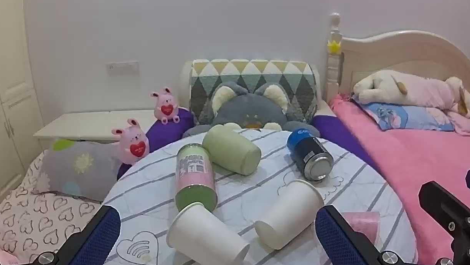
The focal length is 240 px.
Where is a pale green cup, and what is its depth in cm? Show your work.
Position in the image: (231, 154)
Edge pixels: (205, 136), (258, 165)
Apparent size = sqrt((258 - 205)**2 + (165 - 136)**2) = 60 px
Physical size ~ 12.0 cm
Distance = focal length * physical size / apparent size = 240 * 12.0 / 60 = 48.0 cm
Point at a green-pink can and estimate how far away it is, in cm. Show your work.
Position in the image: (197, 177)
Edge pixels: (175, 177), (214, 177)
Apparent size = 214 - 175 = 39 px
Physical size ~ 6.3 cm
Distance = focal length * physical size / apparent size = 240 * 6.3 / 39 = 38.8 cm
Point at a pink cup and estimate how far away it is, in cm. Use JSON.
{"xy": [363, 223], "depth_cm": 25.0}
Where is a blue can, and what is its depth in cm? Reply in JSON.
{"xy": [310, 155], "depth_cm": 41.5}
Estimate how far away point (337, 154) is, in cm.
50.6
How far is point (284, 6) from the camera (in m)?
1.123
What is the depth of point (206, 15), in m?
1.205
